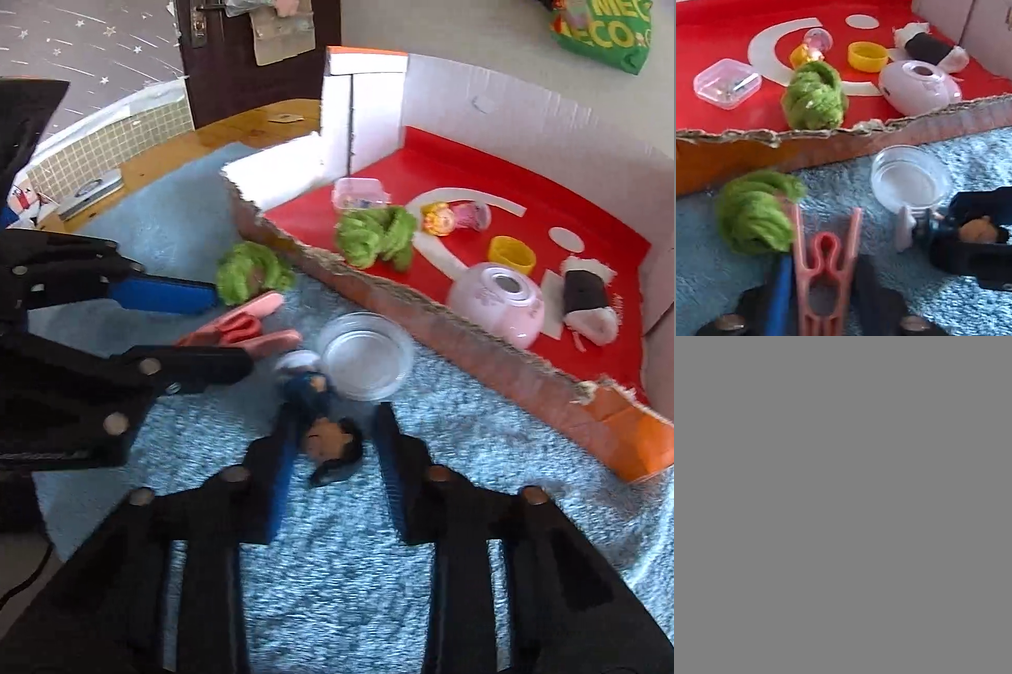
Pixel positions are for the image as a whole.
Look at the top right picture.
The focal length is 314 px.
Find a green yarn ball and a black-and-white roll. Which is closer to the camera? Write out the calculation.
Green yarn ball: pixel (757, 216), depth ≈ 10.8 cm
Black-and-white roll: pixel (926, 47), depth ≈ 21.7 cm
Depths: 10.8 < 21.7
Closer to the camera: green yarn ball
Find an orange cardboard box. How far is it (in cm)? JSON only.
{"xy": [739, 152], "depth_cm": 11.6}
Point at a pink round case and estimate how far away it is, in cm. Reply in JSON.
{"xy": [918, 88], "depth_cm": 16.4}
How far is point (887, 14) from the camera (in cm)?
28.9
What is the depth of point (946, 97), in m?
0.164
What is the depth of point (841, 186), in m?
0.150
